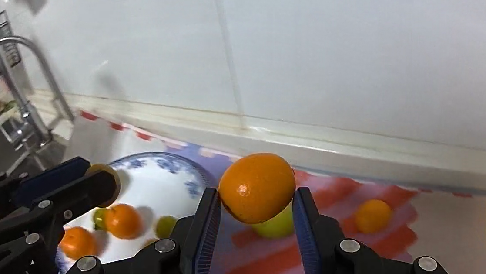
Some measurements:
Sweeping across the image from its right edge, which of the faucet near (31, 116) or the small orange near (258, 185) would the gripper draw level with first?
The small orange.
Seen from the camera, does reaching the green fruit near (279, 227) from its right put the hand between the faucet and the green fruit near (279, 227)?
No.
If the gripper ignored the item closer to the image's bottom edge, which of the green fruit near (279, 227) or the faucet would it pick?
The faucet.
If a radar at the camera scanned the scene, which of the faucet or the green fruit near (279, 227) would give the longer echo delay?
The faucet.
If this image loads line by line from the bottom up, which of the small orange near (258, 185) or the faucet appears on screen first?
The small orange.
